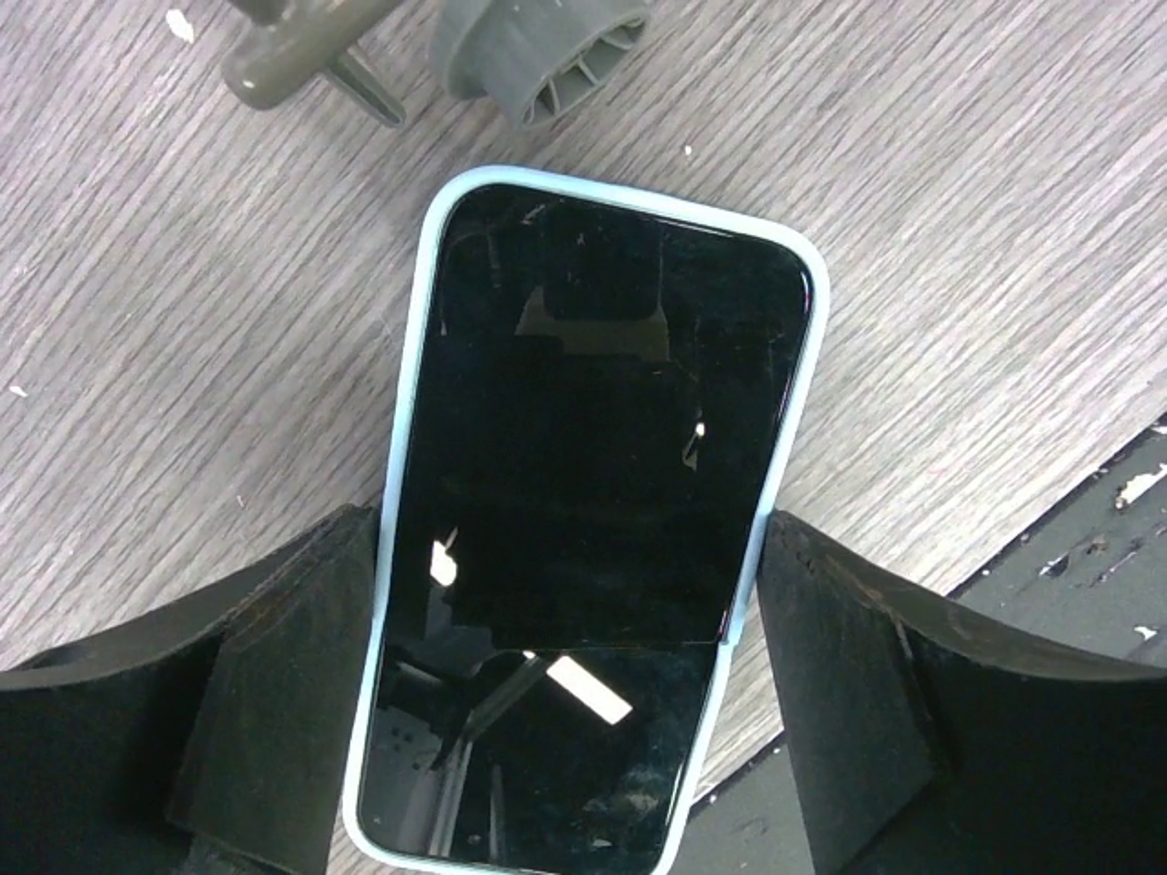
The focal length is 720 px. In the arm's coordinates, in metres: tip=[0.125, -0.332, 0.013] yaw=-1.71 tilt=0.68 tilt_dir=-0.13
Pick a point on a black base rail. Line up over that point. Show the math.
Black base rail: at (1096, 604)
Going straight down, the gripper lands at: (569, 529)
Gap right in the picture ≈ 0.117 m
Gap up in the picture ≈ -0.019 m
Picture right, in the arm's axes = (cos(yaw), sin(yaw)) = (cos(-1.71), sin(-1.71)) = (-0.139, -0.990)
Picture up, in the arm's axes = (-sin(yaw), cos(yaw)) = (0.990, -0.139)
Move = gap right * picture right + gap up * picture up = 0.117 * (-0.139, -0.990) + (-0.019) * (0.990, -0.139) = (-0.035, -0.113) m
New position = tip + move = (0.125, -0.332) + (-0.035, -0.113) = (0.090, -0.445) m
Distance to move = sqrt((-0.035)^2 + (-0.113)^2) = 0.118 m
Already lined up (within 0.02 m)? 0.118 >= 0.02, so no
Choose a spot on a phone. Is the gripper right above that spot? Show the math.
Phone: at (593, 529)
Going straight down, the gripper lands at: (569, 529)
Gap right in the picture ≈ 0.006 m
Gap up in the picture ≈ 0.002 m
Picture right, in the arm's axes = (cos(yaw), sin(yaw)) = (cos(-1.71), sin(-1.71)) = (-0.139, -0.990)
Picture up, in the arm's axes = (-sin(yaw), cos(yaw)) = (0.990, -0.139)
Move = gap right * picture right + gap up * picture up = 0.006 * (-0.139, -0.990) + 0.002 * (0.990, -0.139) = (0.001, -0.006) m
New position = tip + move = (0.125, -0.332) + (0.001, -0.006) = (0.126, -0.338) m
Distance to move = sqrt(0.001^2 + (-0.006)^2) = 0.006 m
Lined up (within 0.02 m)? 0.006 < 0.02, so yes
